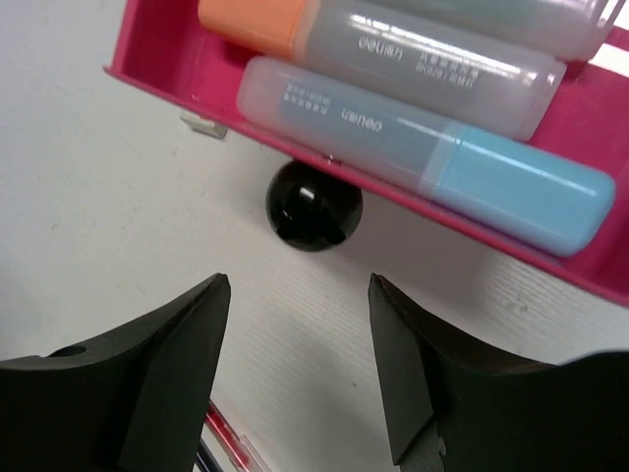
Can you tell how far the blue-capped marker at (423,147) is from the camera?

Roughly 10.4 centimeters.

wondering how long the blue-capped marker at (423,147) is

Roughly 11.2 centimeters.

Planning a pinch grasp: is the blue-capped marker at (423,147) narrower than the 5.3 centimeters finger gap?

Yes.

